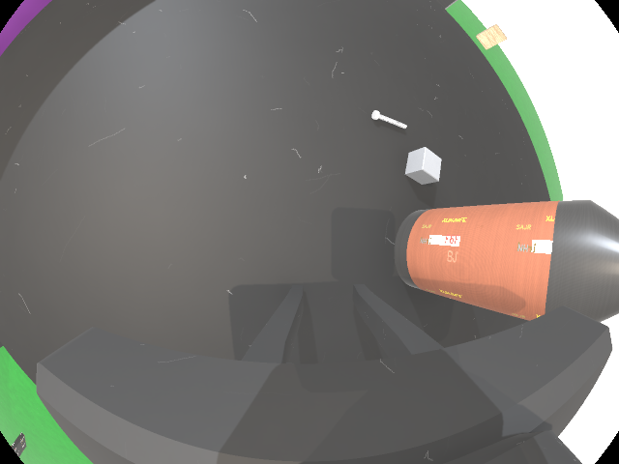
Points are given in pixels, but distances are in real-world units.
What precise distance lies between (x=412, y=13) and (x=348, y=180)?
11.52 inches

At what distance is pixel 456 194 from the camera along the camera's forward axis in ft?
0.645

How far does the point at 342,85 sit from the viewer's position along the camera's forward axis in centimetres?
15.4

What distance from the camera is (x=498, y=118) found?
24.6 centimetres

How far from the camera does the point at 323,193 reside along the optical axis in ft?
0.493

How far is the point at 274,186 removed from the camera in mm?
140

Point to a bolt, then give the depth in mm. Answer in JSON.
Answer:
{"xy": [377, 116], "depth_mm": 157}

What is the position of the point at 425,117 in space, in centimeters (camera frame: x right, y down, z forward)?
(11.2, -11.1, 18.3)

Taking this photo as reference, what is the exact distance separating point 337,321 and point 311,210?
0.266 ft

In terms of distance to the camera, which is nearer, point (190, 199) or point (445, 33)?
point (190, 199)

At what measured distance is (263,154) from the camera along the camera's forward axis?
0.137 metres

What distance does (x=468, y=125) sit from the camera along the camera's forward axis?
0.689 feet

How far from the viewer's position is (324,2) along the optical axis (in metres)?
0.148

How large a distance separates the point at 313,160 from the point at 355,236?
0.059 metres

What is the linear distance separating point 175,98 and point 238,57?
5.5cm

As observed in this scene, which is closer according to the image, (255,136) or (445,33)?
(255,136)

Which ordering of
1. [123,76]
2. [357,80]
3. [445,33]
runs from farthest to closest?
[445,33] > [357,80] > [123,76]

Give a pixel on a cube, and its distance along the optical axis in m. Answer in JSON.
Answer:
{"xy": [424, 166], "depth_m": 0.154}

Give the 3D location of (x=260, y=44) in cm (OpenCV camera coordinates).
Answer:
(-3.8, -14.4, 13.2)

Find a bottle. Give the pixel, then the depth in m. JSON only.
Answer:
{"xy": [515, 256], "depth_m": 0.077}
